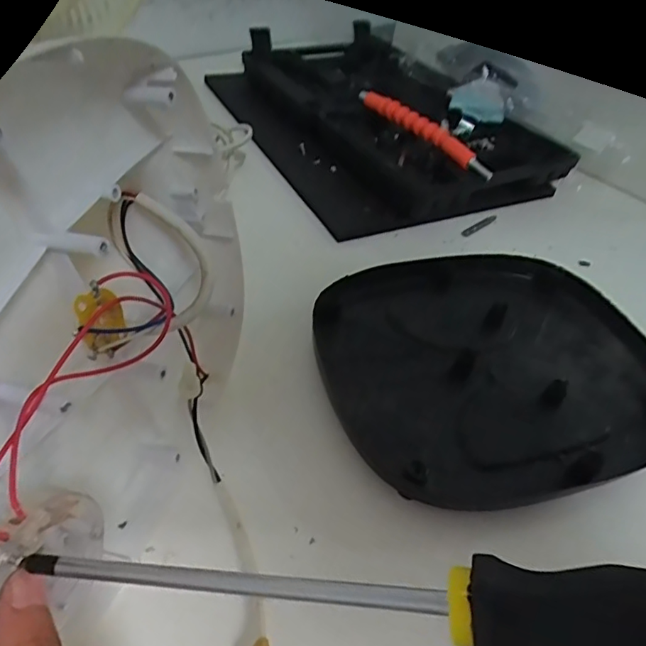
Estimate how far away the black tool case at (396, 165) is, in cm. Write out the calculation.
Endpoints: (250, 29), (527, 202)
Actual size ≈ 35.7 cm
Size in pixels = √((527 − 250)² + (202 − 29)²) = 327 px
Focal length ≈ 540 px
Distance from the camera = focal length × actual size / size in pixels = 540 × 35.7 / 327 = 59.0 cm
